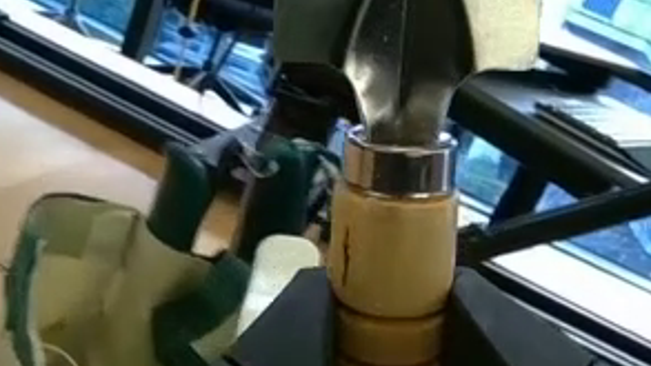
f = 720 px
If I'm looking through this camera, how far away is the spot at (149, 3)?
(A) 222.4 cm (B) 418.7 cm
A
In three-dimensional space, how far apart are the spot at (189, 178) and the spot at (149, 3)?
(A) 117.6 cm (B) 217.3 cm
B
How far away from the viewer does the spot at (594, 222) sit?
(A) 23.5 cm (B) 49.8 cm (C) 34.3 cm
B
